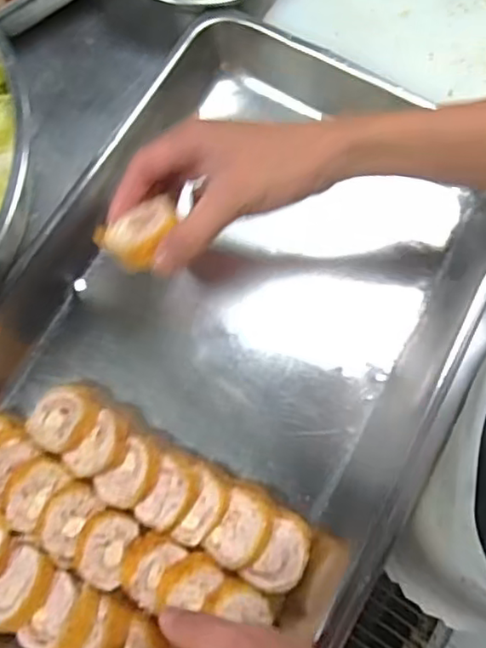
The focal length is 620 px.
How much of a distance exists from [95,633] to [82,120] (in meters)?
0.412

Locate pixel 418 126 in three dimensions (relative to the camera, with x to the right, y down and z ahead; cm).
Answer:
(10.7, -12.0, 35.6)

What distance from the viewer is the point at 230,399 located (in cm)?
51.6

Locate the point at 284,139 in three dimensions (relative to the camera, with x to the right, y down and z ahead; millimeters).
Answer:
(25, -113, 360)

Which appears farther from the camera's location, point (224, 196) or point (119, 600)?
point (119, 600)

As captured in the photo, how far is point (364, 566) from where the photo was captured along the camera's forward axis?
0.500 meters

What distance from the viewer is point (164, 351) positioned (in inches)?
20.38

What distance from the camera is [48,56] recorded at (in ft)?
1.867

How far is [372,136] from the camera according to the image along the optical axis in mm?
356

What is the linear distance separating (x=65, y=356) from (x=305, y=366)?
7.75 inches

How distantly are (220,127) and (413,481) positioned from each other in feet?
1.026

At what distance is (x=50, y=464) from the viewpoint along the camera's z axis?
49.5cm

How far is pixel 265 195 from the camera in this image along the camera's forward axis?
36.4cm

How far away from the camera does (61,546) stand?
1.613 ft

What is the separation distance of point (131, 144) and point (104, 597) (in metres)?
0.359

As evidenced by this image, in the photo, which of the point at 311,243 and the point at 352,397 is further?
the point at 311,243

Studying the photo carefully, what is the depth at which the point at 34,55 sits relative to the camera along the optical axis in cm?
56.6

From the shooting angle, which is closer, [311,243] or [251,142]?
[251,142]

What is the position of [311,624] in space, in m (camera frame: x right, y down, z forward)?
(0.048, 0.204, 0.485)

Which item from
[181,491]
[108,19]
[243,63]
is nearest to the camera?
[181,491]

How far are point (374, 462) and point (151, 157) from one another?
293 millimetres

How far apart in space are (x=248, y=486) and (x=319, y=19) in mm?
417

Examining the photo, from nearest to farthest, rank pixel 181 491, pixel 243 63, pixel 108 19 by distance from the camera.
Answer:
1. pixel 181 491
2. pixel 243 63
3. pixel 108 19
